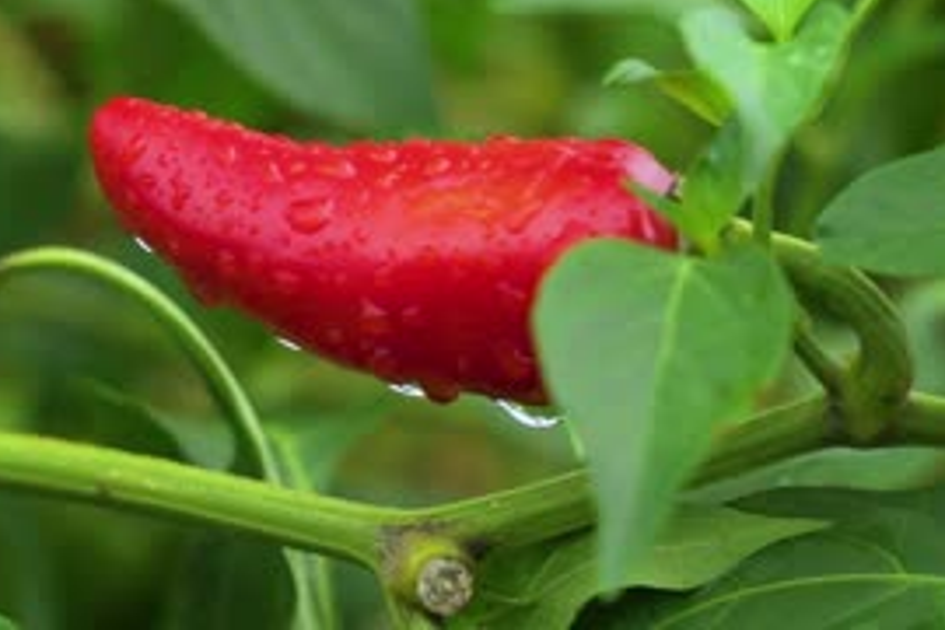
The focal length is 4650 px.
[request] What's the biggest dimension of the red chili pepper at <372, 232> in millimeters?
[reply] 56 mm.
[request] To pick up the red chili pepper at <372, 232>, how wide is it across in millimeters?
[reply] 22 mm.
